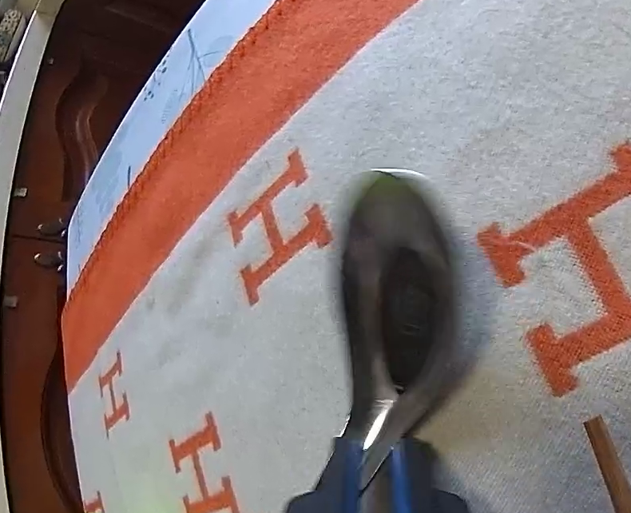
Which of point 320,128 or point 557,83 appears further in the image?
point 320,128

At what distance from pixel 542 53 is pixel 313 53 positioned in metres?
0.099

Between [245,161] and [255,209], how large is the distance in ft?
0.088

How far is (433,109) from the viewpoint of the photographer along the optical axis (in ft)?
0.450

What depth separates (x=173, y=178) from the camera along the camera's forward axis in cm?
25.8

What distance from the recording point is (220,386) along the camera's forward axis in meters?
0.191

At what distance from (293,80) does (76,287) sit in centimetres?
26.7

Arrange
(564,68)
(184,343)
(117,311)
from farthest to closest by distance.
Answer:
1. (117,311)
2. (184,343)
3. (564,68)

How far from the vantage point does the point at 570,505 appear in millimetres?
86

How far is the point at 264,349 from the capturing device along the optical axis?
173 mm

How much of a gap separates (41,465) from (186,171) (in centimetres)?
30.0

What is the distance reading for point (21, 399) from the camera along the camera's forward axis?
0.373m

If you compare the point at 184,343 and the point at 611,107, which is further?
the point at 184,343

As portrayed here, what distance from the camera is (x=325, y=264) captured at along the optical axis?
158 millimetres

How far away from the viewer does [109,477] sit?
27.5cm

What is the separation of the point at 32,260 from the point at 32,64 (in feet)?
0.985

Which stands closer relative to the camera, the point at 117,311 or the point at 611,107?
the point at 611,107

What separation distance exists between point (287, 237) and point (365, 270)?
0.051m

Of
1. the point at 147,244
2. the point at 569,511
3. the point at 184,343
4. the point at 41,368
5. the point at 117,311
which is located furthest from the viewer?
the point at 41,368

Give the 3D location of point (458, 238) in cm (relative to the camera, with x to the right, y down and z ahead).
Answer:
(3.7, -0.5, 12.3)

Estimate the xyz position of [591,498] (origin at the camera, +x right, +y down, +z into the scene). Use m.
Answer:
(0.059, 0.051, 0.083)

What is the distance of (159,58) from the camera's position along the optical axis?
0.762 meters

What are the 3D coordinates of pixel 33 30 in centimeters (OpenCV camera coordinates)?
(-41.6, -34.6, 57.9)
